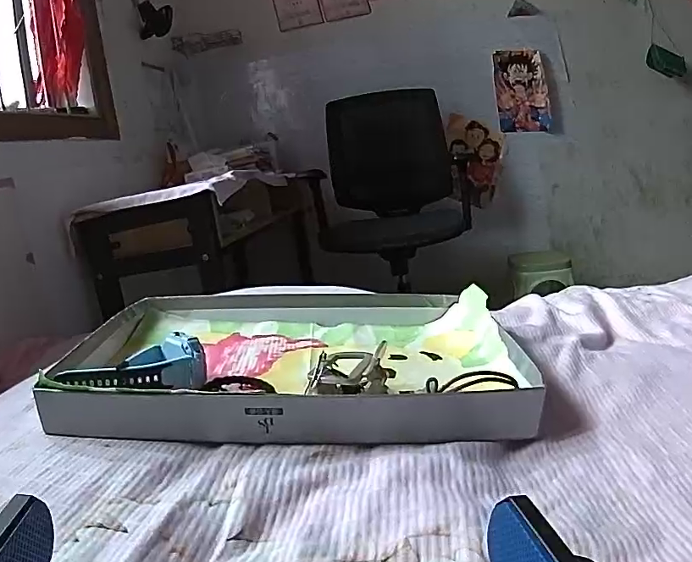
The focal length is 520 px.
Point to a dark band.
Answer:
(233, 384)

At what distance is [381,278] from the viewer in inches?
89.98

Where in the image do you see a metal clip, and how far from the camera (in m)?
(351,370), 0.340 m

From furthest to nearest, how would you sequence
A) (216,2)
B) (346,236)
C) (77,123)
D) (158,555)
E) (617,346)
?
(216,2) → (346,236) → (77,123) → (617,346) → (158,555)

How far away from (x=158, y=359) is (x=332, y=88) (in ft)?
6.52

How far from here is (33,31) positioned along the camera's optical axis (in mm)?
1207

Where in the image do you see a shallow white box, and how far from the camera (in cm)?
[288,416], 30.3 cm

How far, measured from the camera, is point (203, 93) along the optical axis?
2.19 m

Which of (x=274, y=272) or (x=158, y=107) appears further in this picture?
(x=274, y=272)

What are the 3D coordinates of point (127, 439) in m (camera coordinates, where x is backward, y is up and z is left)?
(-0.307, -0.102, 0.142)

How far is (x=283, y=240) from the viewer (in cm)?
223.8

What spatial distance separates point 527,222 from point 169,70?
63.94 inches

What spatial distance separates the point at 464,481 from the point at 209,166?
1.66 metres

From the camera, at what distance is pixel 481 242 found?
2.23 metres

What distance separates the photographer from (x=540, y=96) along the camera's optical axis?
2067mm

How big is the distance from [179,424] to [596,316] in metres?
0.47

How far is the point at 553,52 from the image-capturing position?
201.4 centimetres

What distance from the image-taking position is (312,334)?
19.99 inches

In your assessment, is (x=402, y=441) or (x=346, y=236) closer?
(x=402, y=441)

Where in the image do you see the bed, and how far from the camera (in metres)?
(686, 459), 0.251 metres

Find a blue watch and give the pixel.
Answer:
[169, 361]

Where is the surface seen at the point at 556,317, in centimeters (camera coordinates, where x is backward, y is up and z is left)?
(-56.4, -3.6, -24.3)
